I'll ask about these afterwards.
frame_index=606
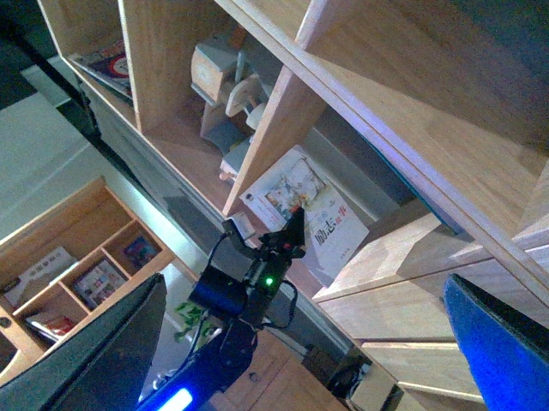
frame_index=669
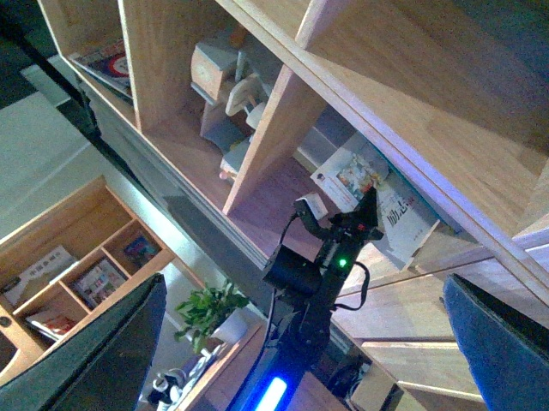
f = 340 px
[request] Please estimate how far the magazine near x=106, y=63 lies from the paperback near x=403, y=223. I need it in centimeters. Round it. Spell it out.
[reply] Eighty-six centimetres.
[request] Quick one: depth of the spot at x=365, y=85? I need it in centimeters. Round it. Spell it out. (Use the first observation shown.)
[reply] Forty-one centimetres.
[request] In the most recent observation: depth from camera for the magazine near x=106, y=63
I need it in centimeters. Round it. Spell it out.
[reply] Ninety-one centimetres.
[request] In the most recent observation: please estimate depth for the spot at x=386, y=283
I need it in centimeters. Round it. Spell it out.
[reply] Sixty-one centimetres.
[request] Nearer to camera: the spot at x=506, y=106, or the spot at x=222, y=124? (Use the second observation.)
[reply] The spot at x=506, y=106.
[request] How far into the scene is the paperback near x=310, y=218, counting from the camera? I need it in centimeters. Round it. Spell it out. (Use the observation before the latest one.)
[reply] Sixty-five centimetres.
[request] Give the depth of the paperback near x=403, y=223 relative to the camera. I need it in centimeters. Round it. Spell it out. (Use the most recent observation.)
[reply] Fifty-three centimetres.
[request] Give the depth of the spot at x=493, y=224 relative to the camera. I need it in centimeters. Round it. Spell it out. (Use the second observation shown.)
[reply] Thirty-eight centimetres.
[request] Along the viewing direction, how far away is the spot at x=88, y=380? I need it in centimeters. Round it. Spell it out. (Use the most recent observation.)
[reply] Seven centimetres.
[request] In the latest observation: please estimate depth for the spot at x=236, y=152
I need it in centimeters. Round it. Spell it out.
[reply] Eighty-six centimetres.
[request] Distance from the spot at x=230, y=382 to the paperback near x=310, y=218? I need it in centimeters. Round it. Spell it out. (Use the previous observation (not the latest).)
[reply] Thirty-three centimetres.
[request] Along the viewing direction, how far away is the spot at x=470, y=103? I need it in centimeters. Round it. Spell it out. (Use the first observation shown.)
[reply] Forty-five centimetres.
